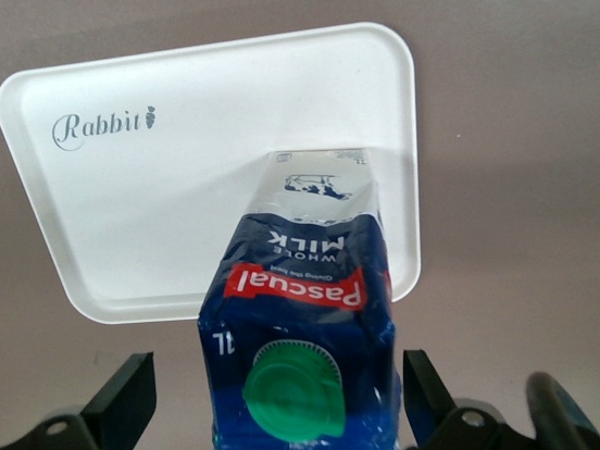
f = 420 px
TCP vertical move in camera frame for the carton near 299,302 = Up.
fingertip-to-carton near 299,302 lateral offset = Right: 0.8 centimeters.
